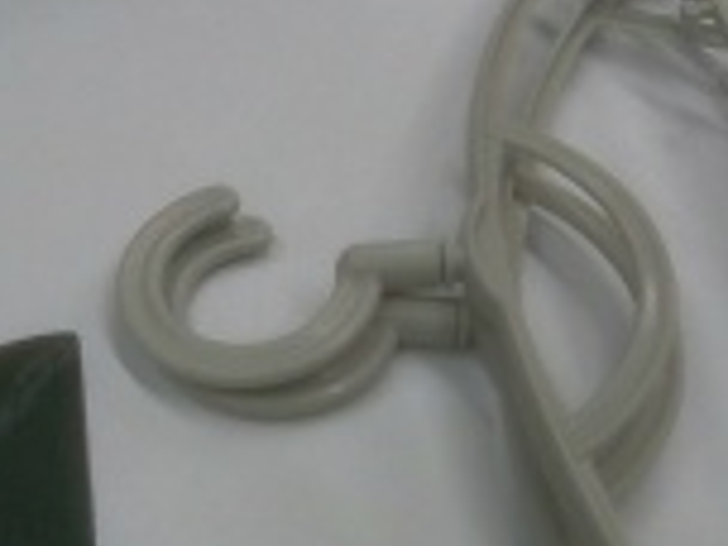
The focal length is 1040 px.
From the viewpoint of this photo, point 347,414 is 243 mm away.
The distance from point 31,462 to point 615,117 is 293 mm.
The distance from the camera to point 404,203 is 301 mm.
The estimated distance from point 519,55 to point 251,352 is 176 mm.
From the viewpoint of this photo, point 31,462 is 83 mm away.
